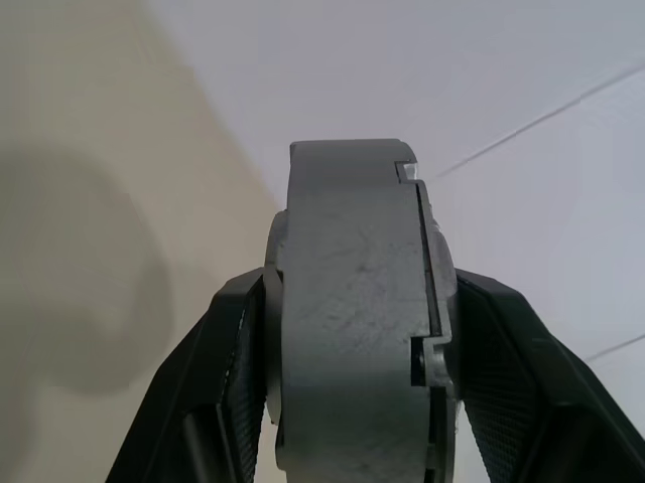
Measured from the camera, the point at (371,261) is 7.9cm away.
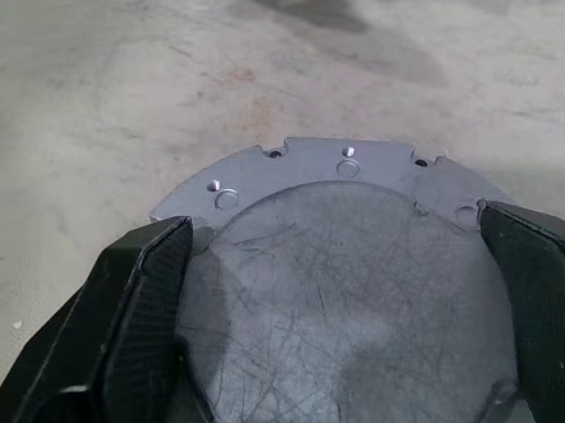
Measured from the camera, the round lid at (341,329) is 9.2cm away.
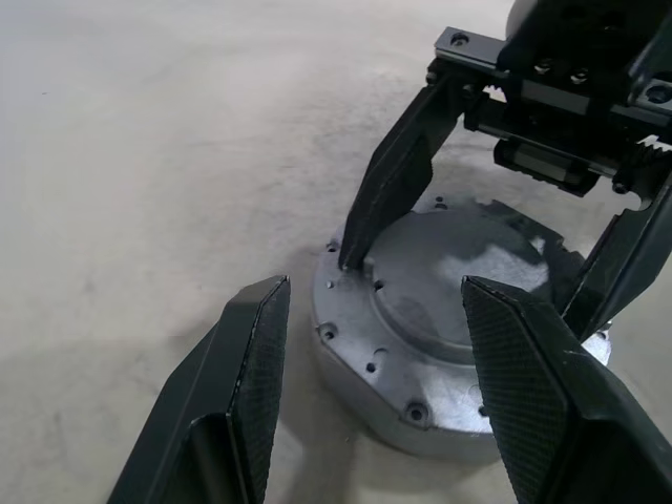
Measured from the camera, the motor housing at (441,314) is 13.1cm away.
